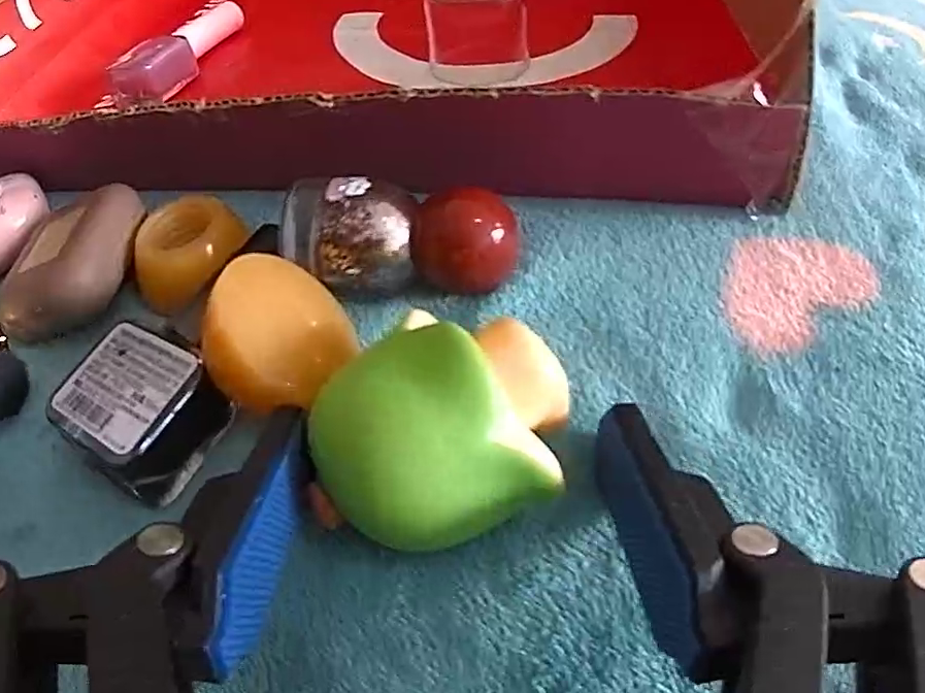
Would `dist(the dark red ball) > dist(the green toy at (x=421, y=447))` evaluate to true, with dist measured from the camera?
yes
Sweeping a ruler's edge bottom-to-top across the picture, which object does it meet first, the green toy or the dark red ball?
the green toy
